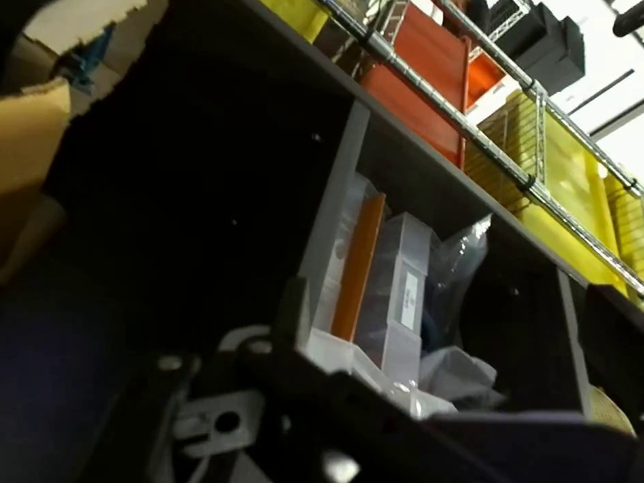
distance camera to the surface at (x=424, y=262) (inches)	24.9
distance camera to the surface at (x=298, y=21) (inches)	28.7
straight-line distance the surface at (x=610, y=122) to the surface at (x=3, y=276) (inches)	128.9
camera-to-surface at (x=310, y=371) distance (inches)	4.0
